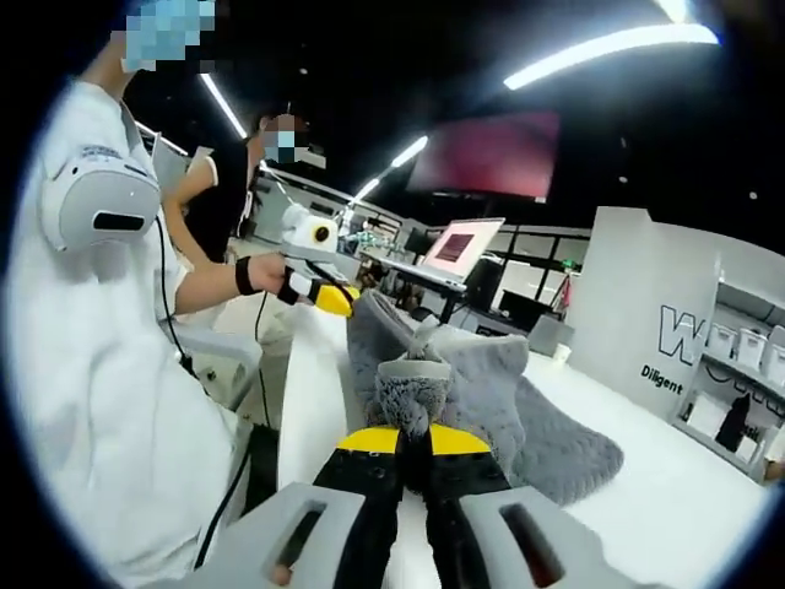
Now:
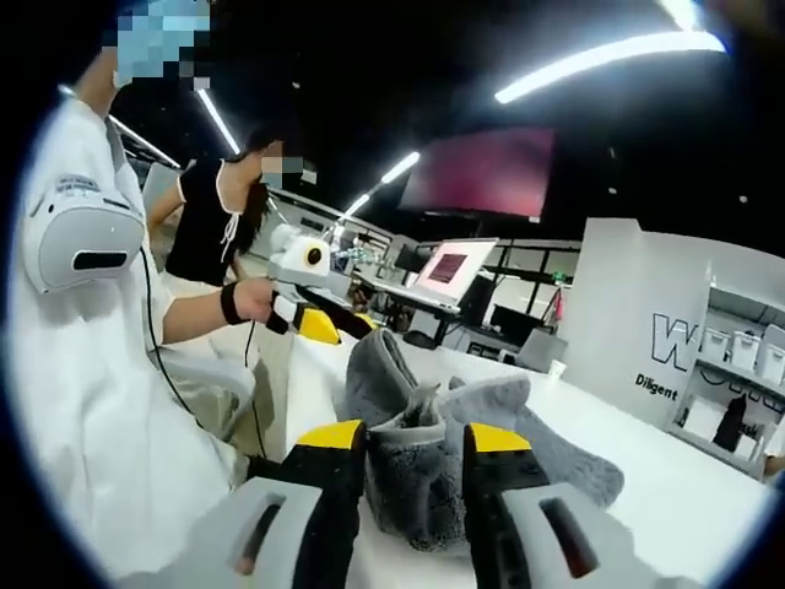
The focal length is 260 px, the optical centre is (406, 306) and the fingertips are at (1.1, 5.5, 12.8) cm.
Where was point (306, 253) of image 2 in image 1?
[314, 231]
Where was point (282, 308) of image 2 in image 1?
[297, 284]
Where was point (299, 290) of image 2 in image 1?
[309, 265]
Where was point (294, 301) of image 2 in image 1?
[309, 277]
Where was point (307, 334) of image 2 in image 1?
[323, 307]
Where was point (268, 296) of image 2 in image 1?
[281, 270]
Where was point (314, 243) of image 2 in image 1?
[322, 222]
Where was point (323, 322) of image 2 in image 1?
[337, 297]
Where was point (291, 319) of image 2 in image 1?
[306, 293]
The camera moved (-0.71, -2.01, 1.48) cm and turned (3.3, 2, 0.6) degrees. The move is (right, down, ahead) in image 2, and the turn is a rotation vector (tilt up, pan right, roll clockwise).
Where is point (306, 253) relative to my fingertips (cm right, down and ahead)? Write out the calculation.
Match in image 1: (314, 231)
Lens distortion: too large to triangulate
Estimated depth ≈ 30.0 cm
Right of the camera ≈ -12.5 cm
Down from the camera ≈ -6.7 cm
From the fingertips = (right, down, depth) - fingertips = (-12.5, -6.7, 30.0) - (1.1, 5.5, 12.8) = (-13.6, -12.2, 17.2) cm
If I closed now, would that point be between the fingertips? no
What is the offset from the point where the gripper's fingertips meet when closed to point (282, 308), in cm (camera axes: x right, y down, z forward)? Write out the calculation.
Match in image 1: (297, 284)
Lens distortion: too large to triangulate
Estimated depth ≈ 25.9 cm
Right of the camera ≈ -13.5 cm
Down from the camera ≈ 0.2 cm
From the fingertips = (right, down, depth) - fingertips = (-13.5, 0.2, 25.9) - (1.1, 5.5, 12.8) = (-14.6, -5.3, 13.1) cm
If I closed now, would that point be between the fingertips? no
